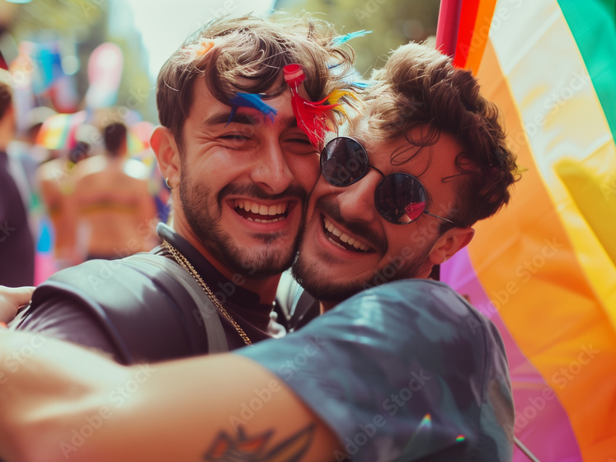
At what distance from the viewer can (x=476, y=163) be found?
85.9 inches

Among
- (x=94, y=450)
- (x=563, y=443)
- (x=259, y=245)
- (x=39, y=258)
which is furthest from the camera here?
(x=39, y=258)

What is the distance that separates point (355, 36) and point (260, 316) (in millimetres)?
1305

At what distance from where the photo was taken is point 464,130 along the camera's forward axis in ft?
6.96

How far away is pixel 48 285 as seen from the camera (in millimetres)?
1522

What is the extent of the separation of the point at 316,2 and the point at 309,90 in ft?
47.6

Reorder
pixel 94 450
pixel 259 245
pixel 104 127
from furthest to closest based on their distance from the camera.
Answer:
pixel 104 127 > pixel 259 245 > pixel 94 450

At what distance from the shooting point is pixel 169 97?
241cm

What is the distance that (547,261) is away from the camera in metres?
2.71

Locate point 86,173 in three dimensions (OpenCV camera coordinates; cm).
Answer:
(-212, -55, 566)

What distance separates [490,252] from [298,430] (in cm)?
204

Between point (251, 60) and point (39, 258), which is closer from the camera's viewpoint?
point (251, 60)

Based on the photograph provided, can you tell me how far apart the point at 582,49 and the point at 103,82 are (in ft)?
32.7

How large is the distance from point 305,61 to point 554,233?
1388 millimetres

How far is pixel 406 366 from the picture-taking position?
129 cm

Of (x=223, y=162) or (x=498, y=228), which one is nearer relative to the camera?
(x=223, y=162)

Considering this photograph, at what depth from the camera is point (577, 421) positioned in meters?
2.51

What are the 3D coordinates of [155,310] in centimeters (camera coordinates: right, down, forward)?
(-40, 21, 155)

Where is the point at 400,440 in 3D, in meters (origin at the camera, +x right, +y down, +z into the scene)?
(0.20, 0.45, 1.27)

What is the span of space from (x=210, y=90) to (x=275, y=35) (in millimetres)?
348

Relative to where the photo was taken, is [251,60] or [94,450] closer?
[94,450]

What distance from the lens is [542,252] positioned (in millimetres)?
2732

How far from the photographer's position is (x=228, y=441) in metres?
1.14
